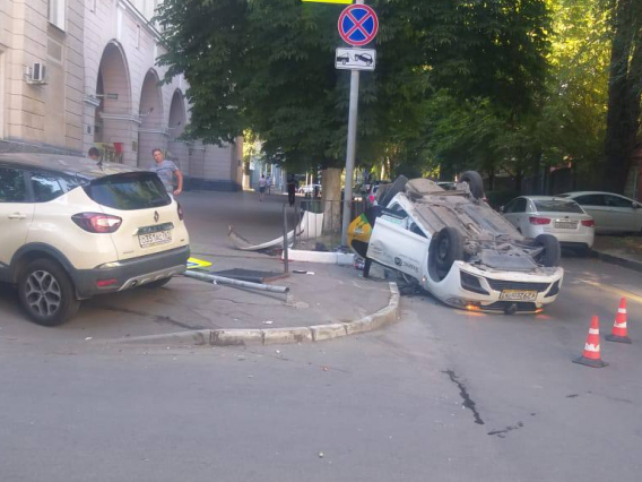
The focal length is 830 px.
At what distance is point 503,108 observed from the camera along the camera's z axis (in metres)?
21.4

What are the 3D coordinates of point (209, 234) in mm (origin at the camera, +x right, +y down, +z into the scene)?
(-2385, -131, 17835)

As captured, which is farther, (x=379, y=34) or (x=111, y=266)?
(x=379, y=34)

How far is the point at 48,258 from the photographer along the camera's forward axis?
8.35 meters

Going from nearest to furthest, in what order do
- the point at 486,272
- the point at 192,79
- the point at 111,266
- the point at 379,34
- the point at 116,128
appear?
the point at 111,266 → the point at 486,272 → the point at 379,34 → the point at 192,79 → the point at 116,128

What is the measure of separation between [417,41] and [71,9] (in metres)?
9.39

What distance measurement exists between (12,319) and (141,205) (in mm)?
1782

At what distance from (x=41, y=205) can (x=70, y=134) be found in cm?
1461

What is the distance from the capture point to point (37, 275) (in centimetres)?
846

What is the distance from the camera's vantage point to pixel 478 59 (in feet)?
63.1

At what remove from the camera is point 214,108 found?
21282 millimetres

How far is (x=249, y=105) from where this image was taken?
20619mm

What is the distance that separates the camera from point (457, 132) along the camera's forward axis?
33.2 m

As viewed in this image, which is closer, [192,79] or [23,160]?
[23,160]

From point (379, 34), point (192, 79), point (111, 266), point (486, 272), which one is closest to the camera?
point (111, 266)

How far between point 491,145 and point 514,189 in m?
6.79

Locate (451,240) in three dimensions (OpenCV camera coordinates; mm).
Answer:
(1692, -6, 10768)

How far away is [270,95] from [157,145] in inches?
830

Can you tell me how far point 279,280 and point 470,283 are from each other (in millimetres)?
2733

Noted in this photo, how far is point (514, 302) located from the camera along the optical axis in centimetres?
1069

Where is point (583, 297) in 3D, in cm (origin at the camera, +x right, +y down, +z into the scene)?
(411, 88, 1296)

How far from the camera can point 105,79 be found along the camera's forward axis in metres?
33.7

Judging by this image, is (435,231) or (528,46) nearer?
(435,231)
